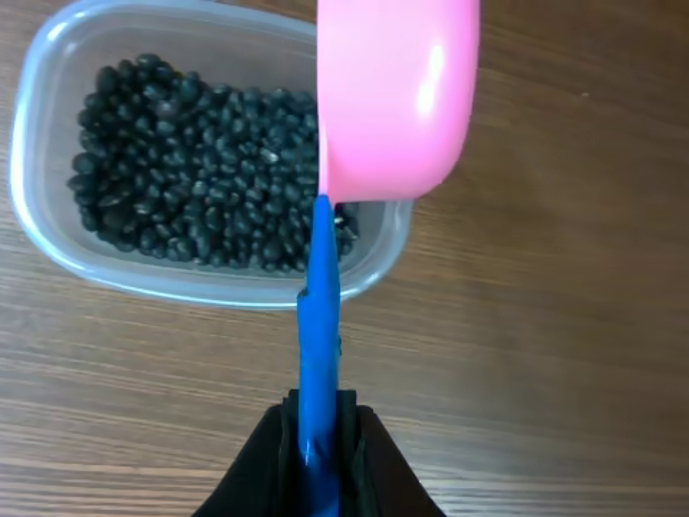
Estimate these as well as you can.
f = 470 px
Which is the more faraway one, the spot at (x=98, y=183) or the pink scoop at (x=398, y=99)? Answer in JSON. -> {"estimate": "spot at (x=98, y=183)"}
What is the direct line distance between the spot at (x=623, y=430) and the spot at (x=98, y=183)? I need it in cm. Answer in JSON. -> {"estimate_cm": 35.3}
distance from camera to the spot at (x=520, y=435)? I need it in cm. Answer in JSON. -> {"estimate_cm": 30.1}
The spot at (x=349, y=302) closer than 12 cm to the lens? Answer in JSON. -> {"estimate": false}
